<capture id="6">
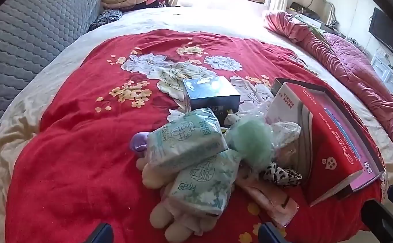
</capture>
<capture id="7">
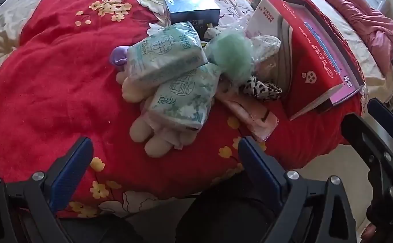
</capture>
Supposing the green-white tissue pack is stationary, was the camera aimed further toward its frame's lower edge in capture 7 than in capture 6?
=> Yes.
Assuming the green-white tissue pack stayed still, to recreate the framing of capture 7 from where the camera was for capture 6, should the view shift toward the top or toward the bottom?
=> Toward the bottom.
